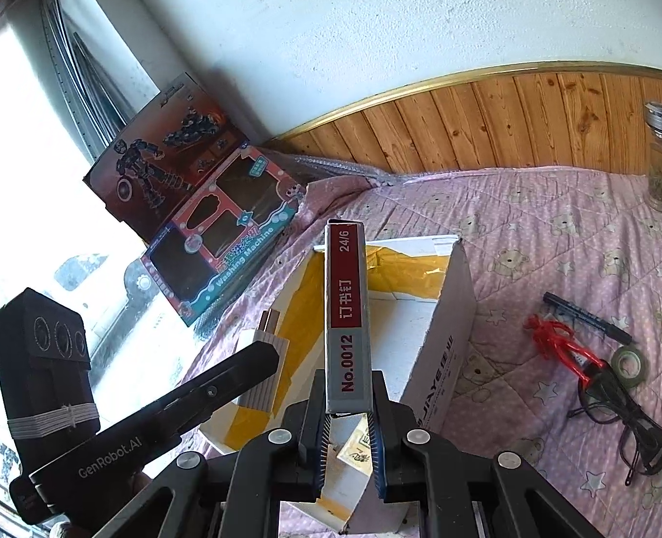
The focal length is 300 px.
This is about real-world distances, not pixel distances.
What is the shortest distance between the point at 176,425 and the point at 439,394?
23.9cm

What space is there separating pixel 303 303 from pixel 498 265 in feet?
0.971

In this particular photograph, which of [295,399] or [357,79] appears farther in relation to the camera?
[357,79]

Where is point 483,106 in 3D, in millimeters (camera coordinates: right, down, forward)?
(302, -344, 491)

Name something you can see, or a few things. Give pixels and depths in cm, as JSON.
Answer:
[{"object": "box", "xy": [445, 342], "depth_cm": 26.2}, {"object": "bed", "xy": [566, 230], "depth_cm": 36.5}, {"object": "charger", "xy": [261, 395], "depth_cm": 14.8}]

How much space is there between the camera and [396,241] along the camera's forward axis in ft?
1.176

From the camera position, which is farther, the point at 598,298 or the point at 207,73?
the point at 207,73

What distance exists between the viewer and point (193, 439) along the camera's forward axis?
443 mm

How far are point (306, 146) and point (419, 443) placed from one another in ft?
2.850

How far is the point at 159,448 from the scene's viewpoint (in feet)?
0.272

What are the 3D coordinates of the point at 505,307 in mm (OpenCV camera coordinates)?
(227, 45, 341)

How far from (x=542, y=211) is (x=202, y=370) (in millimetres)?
742

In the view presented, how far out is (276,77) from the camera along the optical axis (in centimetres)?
68.4

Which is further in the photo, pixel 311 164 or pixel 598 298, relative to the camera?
pixel 311 164

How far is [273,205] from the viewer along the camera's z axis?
0.781 metres

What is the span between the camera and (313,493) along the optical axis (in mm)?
62

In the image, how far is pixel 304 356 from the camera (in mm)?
430

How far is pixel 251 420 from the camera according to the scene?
34.9cm
